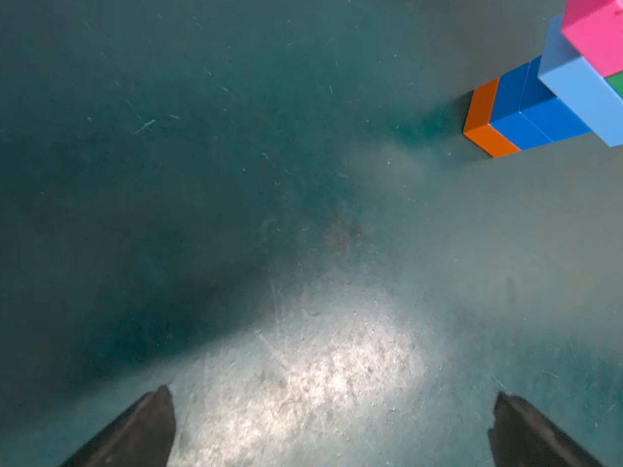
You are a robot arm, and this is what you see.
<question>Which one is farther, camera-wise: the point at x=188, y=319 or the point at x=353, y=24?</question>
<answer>the point at x=353, y=24</answer>
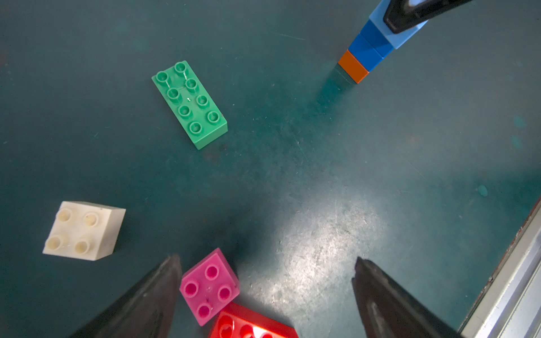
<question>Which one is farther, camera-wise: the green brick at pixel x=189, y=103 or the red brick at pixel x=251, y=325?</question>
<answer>the green brick</answer>
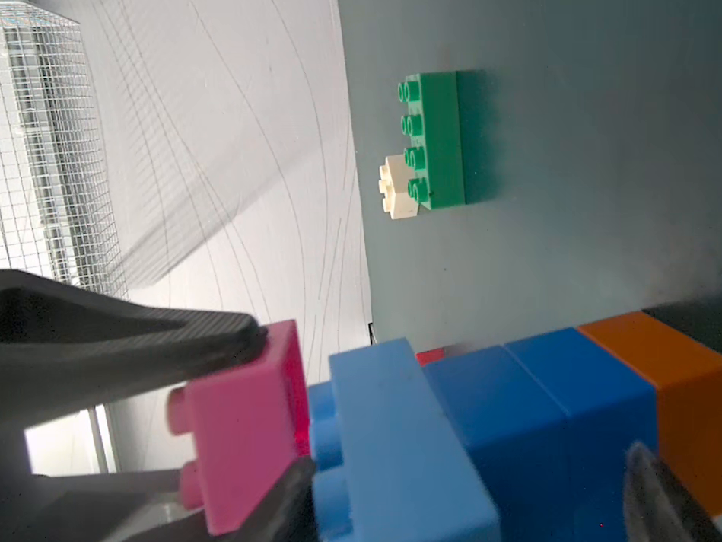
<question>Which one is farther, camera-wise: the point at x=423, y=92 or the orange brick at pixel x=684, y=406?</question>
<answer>the point at x=423, y=92</answer>
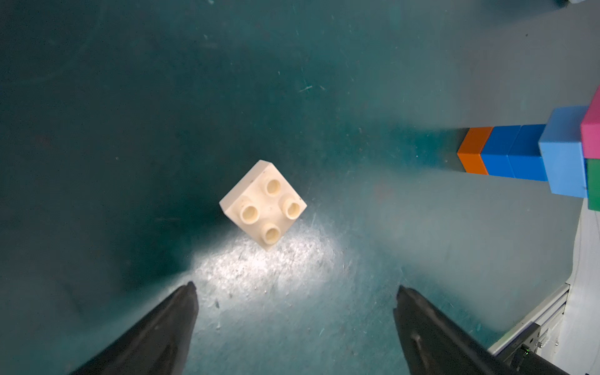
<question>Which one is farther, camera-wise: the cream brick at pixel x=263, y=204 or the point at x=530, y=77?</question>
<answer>the point at x=530, y=77</answer>
